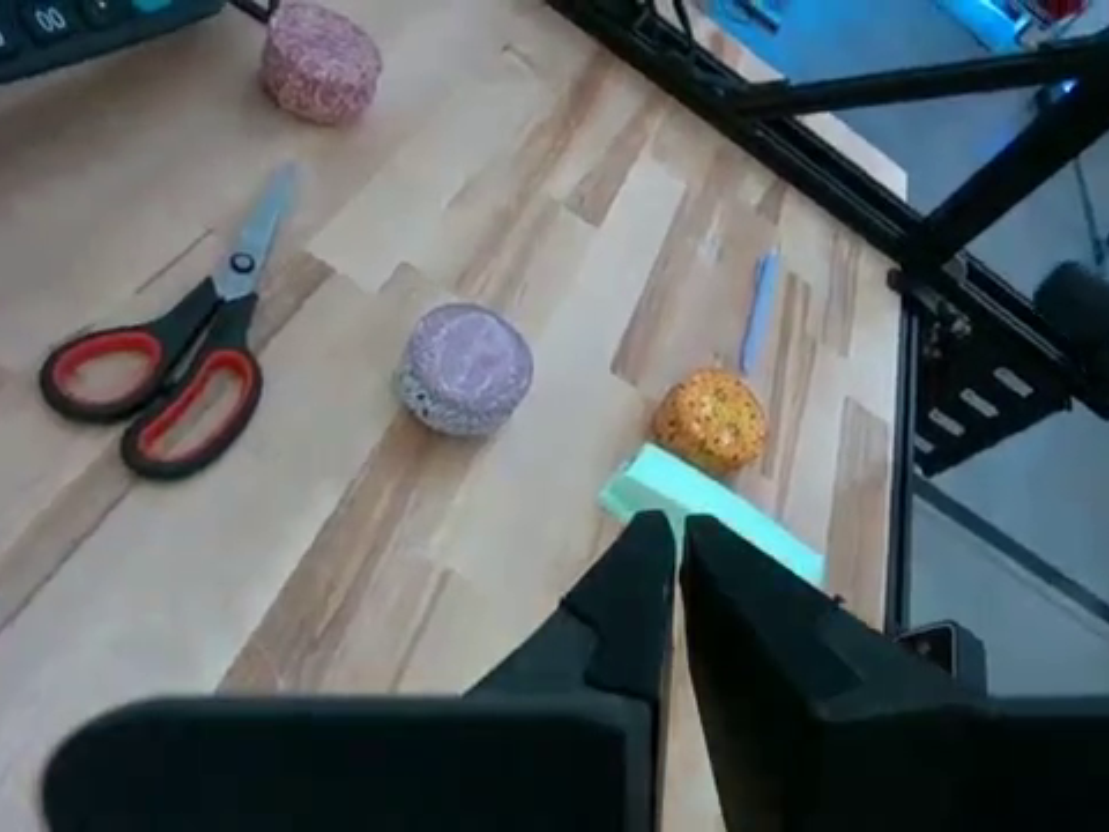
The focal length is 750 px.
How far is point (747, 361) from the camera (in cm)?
56.2
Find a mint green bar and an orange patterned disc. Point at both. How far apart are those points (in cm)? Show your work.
Mint green bar: at (657, 484), depth ≈ 40.6 cm
Orange patterned disc: at (708, 417), depth ≈ 44.9 cm
Difference in the image plane ≈ 4.9 cm
Depth difference = 44.9 - 40.6 = 4.3 cm
Total distance = √(difference in the image plane² + depth difference²) = √(4.9² + 4.3²) = 6.5 cm
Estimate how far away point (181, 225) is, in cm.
38.2
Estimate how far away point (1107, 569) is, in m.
2.57
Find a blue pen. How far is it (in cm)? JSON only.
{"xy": [763, 296], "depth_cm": 61.2}
